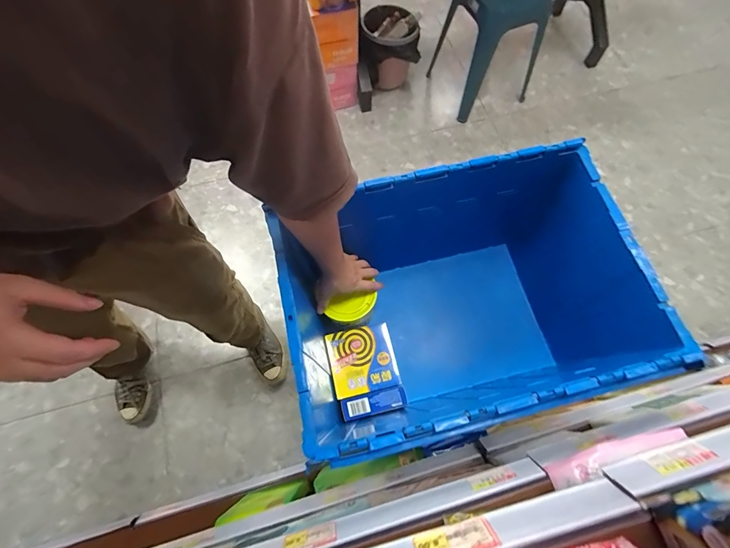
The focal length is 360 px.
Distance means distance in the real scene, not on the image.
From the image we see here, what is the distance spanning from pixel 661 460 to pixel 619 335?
0.35 meters

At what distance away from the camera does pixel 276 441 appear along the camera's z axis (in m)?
1.25

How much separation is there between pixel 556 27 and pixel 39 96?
2.71 m

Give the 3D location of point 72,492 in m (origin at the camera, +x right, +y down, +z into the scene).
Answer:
(-0.970, 0.725, 1.204)

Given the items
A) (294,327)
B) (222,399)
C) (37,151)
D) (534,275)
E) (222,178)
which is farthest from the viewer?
(222,178)

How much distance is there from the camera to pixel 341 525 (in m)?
0.49

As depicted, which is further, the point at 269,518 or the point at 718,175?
the point at 718,175

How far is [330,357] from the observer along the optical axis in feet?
2.59

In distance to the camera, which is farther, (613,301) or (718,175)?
(718,175)

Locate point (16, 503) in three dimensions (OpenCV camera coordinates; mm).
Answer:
(-1219, 803, 1271)

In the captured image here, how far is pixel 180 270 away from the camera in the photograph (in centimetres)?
59.0

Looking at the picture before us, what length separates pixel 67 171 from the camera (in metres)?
0.33

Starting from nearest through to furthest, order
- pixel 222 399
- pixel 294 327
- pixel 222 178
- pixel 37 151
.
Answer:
pixel 37 151, pixel 294 327, pixel 222 399, pixel 222 178

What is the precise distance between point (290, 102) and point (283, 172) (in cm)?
8.2

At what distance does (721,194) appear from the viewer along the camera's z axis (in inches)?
68.36

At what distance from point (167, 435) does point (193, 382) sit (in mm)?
187

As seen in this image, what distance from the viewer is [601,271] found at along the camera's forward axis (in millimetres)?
680

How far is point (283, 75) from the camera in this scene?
28.9cm

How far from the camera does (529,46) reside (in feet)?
6.37

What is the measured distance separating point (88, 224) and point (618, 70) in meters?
2.62

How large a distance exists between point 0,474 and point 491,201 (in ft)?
5.92

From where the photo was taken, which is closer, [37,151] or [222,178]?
[37,151]

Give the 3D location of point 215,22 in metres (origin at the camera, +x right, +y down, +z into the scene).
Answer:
(-0.090, -0.152, 0.220)
